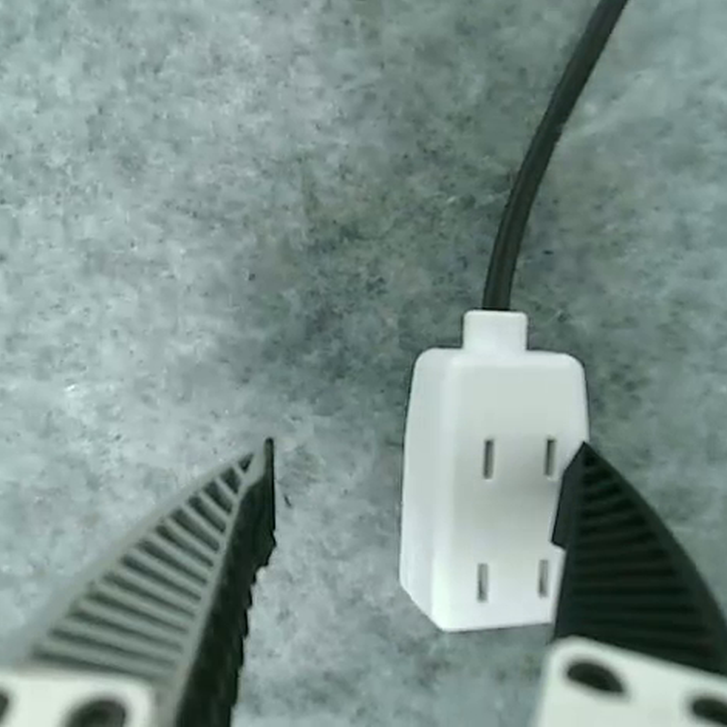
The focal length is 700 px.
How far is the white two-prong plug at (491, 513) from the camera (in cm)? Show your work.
Actual span ~ 5.4 cm
Endpoints: (485, 627), (503, 312)
Span in pixels = sqrt((503 - 485)**2 + (627 - 312)**2) = 316 px
Depth = focal length * actual span / span in pixels = 700 * 5.4 / 316 = 12.0 cm
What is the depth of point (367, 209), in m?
0.139
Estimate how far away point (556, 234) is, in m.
0.136
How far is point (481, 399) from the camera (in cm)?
11.9
